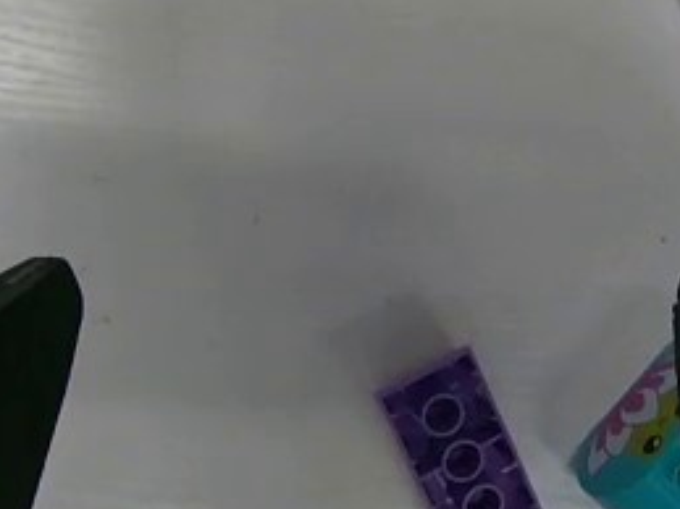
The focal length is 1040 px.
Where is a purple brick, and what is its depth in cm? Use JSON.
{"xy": [476, 484], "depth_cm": 30.9}
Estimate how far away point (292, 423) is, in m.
0.314
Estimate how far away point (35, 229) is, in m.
0.290
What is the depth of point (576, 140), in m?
0.328
